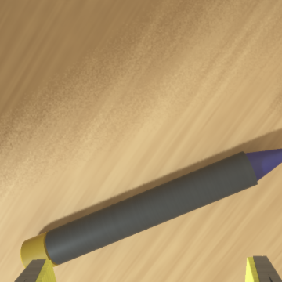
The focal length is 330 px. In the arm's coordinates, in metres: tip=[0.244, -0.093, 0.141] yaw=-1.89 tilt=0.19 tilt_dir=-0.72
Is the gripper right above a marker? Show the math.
Marker: pixel (153, 207)
Spot straight below the gripper: (151, 204)
Offset right in the image ≈ 0.001 m
Offset up in the image ≈ -0.001 m
Image right, in the arm's axes = (cos(yaw), sin(yaw)) = (cos(-1.89), sin(-1.89)) = (-0.314, -0.949)
Image up, in the arm's axes = (-sin(yaw), cos(yaw)) = (0.949, -0.314)
Move = offset right * image right + offset up * image up = 0.001 * (-0.314, -0.949) + (-0.001) * (0.949, -0.314) = (-0.001, -0.001) m
Goal = tip + move = (0.244, -0.093) + (-0.001, -0.001) = (0.243, -0.094) m
Length of the move = sqrt((-0.001)^2 + (-0.001)^2) = 0.001 m
Lined up (within 0.02 m)? 0.001 < 0.02, so yes
